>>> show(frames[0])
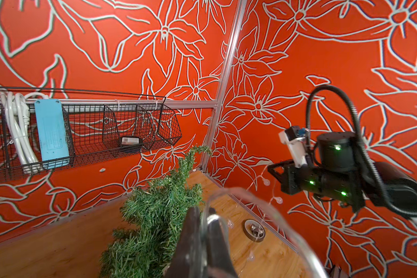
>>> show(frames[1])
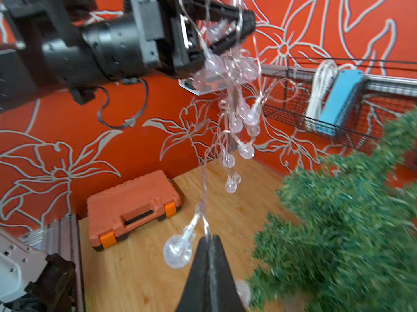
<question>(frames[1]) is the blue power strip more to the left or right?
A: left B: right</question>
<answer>B</answer>
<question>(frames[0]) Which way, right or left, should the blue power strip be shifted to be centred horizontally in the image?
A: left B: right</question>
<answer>B</answer>
